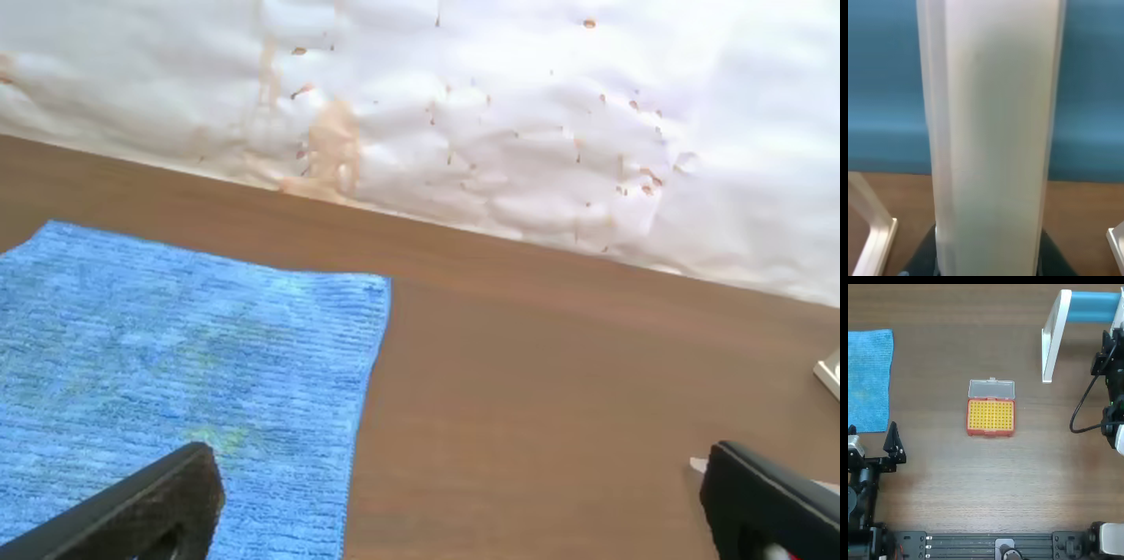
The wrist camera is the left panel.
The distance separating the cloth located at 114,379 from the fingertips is 0.295m.
